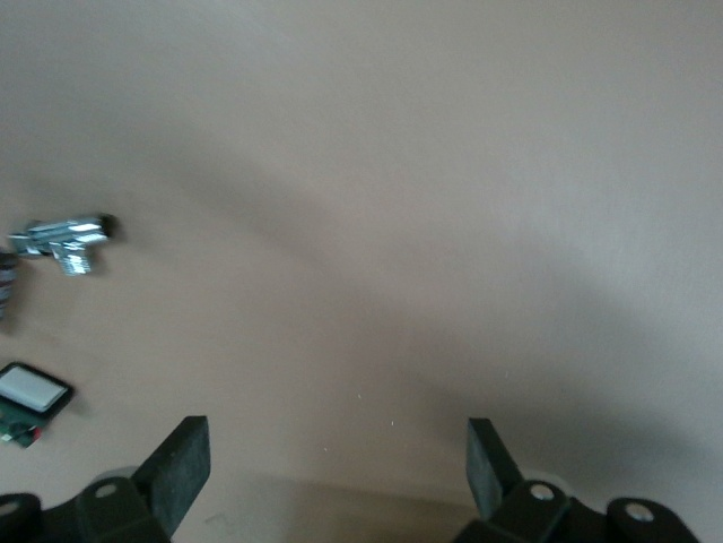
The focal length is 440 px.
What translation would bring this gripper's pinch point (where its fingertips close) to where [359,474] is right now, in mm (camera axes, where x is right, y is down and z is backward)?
(6, 100, -194)

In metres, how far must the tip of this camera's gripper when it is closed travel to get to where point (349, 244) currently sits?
0.156

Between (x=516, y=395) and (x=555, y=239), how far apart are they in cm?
12.3

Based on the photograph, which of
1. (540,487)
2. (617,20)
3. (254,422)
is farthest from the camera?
(254,422)

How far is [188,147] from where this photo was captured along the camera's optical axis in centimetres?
27.5

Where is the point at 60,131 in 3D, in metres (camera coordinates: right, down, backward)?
(-0.191, -0.091, -0.272)

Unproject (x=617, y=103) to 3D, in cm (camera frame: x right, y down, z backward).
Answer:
(15.5, -10.6, -26.7)

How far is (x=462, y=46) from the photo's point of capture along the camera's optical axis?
0.257 m

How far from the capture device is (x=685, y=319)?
31.3 centimetres

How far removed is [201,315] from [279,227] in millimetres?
87

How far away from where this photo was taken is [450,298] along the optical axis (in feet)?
1.010

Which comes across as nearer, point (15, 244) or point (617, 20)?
point (617, 20)

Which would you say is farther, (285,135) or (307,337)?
(307,337)

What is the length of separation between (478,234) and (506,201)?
0.028 metres

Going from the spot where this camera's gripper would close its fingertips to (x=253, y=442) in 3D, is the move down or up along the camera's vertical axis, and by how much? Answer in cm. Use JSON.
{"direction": "down", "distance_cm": 7.0}

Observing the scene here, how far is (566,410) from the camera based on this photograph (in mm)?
338

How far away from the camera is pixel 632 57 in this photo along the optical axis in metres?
0.258

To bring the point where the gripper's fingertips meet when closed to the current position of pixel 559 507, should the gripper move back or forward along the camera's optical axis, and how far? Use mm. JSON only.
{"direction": "back", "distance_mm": 65}

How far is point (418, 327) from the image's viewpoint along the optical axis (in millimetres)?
315

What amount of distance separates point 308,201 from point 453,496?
0.270 meters

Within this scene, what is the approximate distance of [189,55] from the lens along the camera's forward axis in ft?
0.849

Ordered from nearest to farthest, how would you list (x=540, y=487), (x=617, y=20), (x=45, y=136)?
(x=540, y=487) → (x=617, y=20) → (x=45, y=136)

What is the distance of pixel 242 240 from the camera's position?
0.294m

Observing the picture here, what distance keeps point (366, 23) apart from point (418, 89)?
4.8 centimetres

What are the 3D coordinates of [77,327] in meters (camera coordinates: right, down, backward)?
(-0.209, 0.037, -0.315)

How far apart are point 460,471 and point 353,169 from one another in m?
0.255
